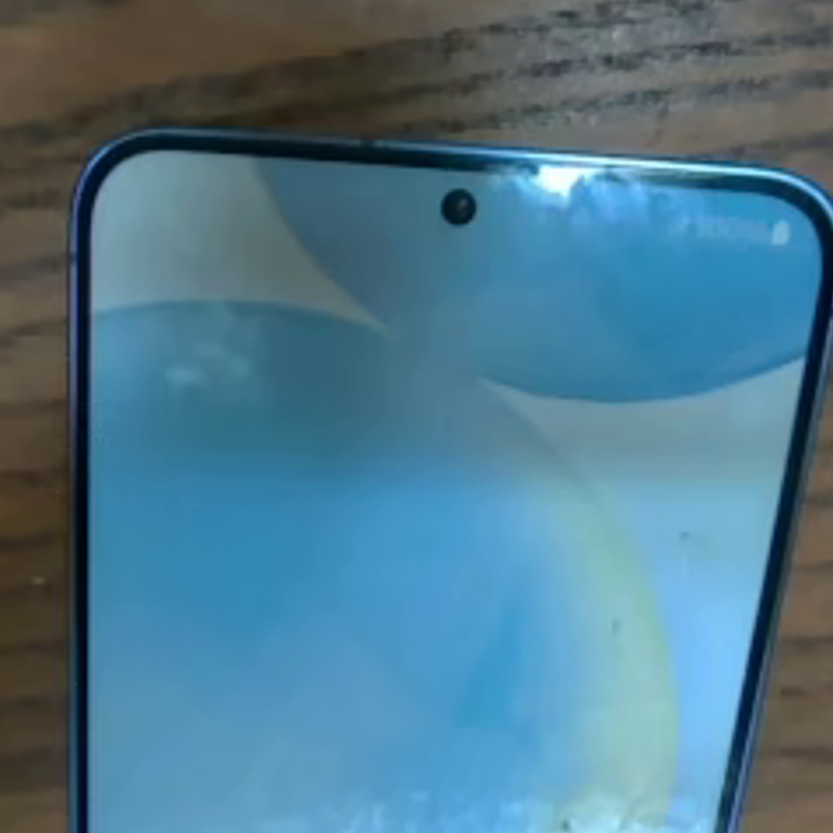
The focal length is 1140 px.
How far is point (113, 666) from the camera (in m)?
0.126
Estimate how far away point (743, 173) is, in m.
0.112
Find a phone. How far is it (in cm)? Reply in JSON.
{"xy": [446, 386], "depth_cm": 11.5}
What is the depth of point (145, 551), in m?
0.122
